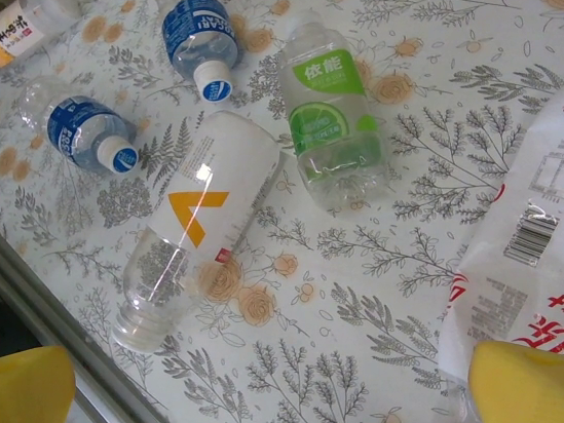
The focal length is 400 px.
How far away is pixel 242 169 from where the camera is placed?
0.281 metres

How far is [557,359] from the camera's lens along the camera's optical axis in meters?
0.081

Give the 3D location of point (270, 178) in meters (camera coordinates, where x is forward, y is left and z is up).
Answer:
(0.336, 0.010, 0.028)

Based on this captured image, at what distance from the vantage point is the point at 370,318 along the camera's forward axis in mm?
273

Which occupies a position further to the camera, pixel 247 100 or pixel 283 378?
pixel 247 100

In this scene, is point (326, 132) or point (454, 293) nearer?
point (454, 293)

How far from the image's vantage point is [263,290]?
0.308 metres

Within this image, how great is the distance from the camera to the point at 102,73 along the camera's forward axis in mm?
468

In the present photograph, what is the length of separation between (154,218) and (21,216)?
0.868 ft

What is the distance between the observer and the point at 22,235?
0.436 metres

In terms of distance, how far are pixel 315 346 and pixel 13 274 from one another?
1.148ft

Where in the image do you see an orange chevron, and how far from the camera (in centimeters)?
[192, 223], 27.5 centimeters

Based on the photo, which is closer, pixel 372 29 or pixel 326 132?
pixel 326 132

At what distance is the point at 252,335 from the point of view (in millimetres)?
301

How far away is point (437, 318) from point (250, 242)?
0.148m

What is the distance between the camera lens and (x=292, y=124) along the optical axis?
27.9 cm

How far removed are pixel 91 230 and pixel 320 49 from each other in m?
0.279

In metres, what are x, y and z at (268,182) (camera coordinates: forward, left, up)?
(0.335, 0.011, 0.024)
